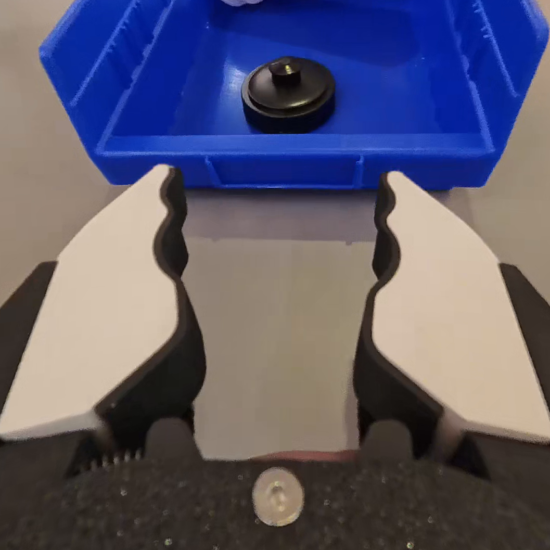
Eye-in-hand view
Which is more close to camera, the black lid at (289, 93) or the blue bin at (513, 52)? Tell me briefly.

That would be the blue bin.

So how far away from us is pixel (283, 361) in this picture? Round it. Tell me briefly.

I'd say 21cm.

What distance separates pixel (426, 507) from the camera? Round it. Tell me briefly.

The camera is 5cm from pixel (426, 507).

Measure the black lid at (289, 93) to the blue bin at (513, 52), straight line. Round it. Tell me briefly.

Around 14cm, point to point.

Between pixel (426, 507) and pixel (283, 361), how far is it? Round it. Tell me briefly.

Around 15cm, point to point.

Find the depth of pixel (409, 190). Round it. Tell me briefly.

It's roughly 11cm from the lens.

Taking depth into account, what's the distance between pixel (306, 371) and pixel (472, 392)? Round it. Tell me briefly.

Looks like 14cm.

Which would the camera see as farther away: pixel (306, 371) or pixel (256, 207)? Tell me briefly.

Pixel (256, 207), I'd say.

